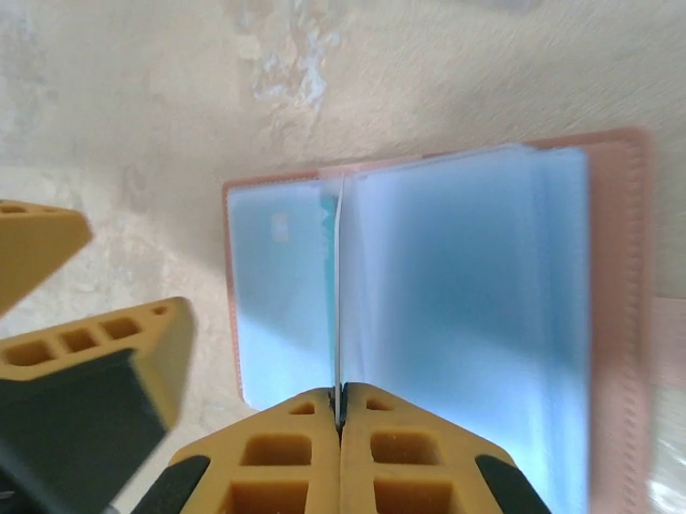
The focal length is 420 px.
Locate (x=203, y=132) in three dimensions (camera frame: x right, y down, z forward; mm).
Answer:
(-67, -60, 206)

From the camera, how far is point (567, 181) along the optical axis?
104 mm

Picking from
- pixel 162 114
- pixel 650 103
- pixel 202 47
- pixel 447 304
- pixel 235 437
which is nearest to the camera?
pixel 235 437

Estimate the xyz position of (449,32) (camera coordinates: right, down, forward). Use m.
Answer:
(0.033, -0.067, 0.127)

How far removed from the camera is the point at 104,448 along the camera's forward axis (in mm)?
115

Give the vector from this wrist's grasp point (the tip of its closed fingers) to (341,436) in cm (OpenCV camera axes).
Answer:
(-0.1, -0.4, -2.4)

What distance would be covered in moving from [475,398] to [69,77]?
0.332 meters

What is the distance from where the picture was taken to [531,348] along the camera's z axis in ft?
0.371

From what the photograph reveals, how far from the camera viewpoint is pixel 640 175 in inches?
3.99

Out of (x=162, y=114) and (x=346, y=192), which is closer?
(x=346, y=192)

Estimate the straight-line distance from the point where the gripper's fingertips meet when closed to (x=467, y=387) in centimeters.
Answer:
4.9

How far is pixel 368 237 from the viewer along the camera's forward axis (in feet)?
0.463

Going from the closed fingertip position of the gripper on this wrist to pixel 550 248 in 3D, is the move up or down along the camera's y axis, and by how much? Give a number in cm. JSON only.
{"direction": "up", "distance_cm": 3.5}

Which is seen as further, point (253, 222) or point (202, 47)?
point (202, 47)

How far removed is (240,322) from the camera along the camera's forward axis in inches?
7.56

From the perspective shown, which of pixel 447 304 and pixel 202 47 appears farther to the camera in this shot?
pixel 202 47

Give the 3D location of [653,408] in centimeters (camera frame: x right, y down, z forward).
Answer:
(7.7, 3.8, 10.3)

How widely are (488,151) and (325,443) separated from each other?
94 millimetres

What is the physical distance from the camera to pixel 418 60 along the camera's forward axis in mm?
134

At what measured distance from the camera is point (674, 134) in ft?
0.317

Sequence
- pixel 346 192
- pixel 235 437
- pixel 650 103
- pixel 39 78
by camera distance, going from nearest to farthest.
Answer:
pixel 235 437 → pixel 650 103 → pixel 346 192 → pixel 39 78

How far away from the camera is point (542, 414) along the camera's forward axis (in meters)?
0.114

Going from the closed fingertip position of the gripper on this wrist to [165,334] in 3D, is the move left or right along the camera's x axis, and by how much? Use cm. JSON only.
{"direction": "left", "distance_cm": 5.4}

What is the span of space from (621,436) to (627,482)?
12 millimetres

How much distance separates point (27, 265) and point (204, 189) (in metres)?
0.088

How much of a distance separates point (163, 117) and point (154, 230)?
0.209 feet

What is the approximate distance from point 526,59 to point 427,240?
5.6cm
